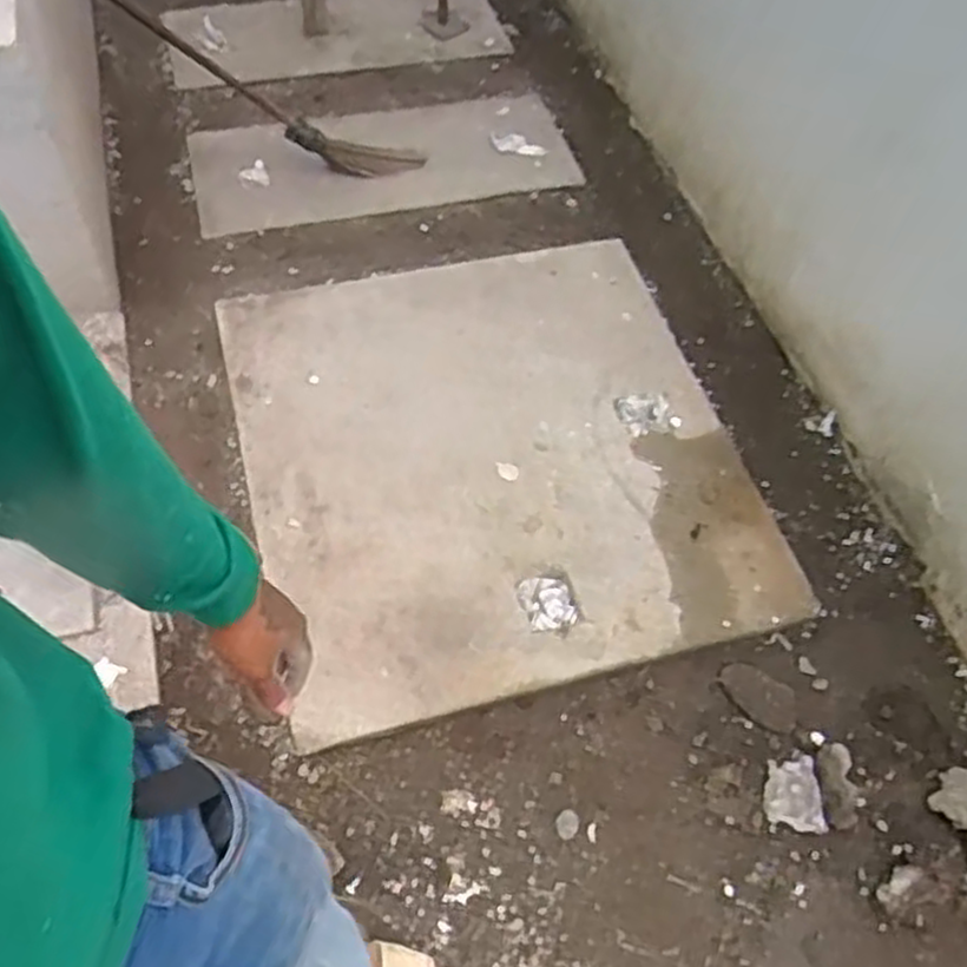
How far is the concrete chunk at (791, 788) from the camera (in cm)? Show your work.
Opposite edges: (799, 753), (799, 833)
True size ≈ 12.9 cm
Size in the image = 833 - 753 = 80 px
Focal length ≈ 890 px
Distance = focal length × true size / size in the image = 890 × 12.9 / 80 = 143.5 cm
